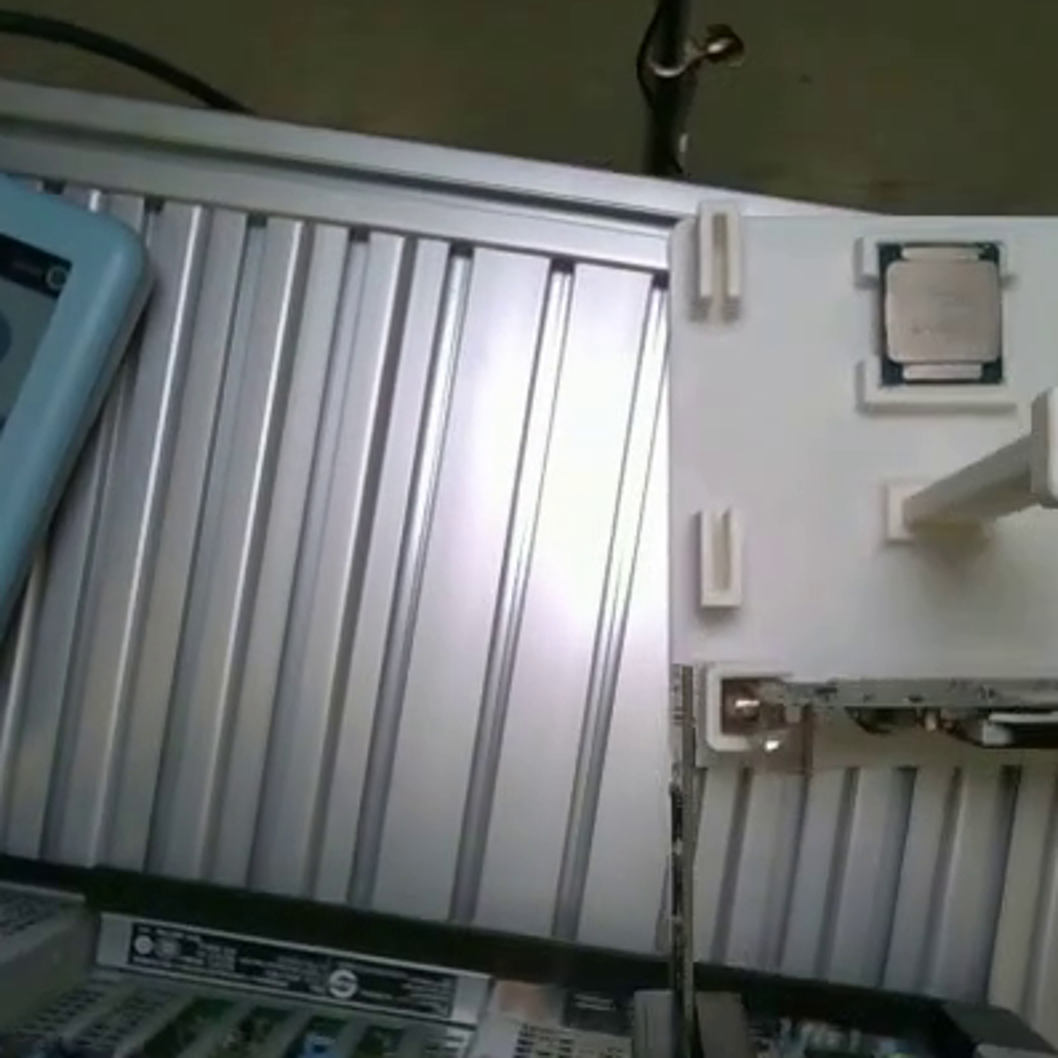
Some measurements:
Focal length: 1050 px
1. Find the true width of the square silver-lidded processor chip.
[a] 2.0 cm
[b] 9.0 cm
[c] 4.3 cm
c
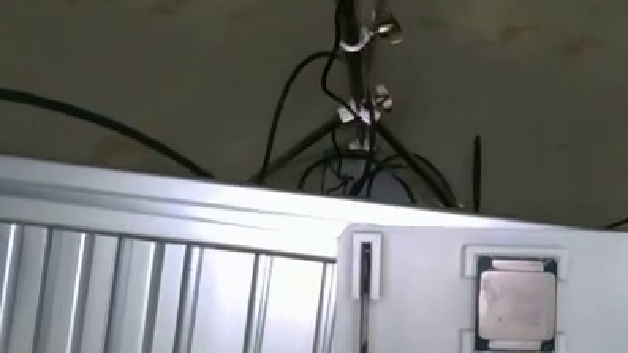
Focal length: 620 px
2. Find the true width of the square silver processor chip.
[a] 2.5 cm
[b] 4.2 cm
b
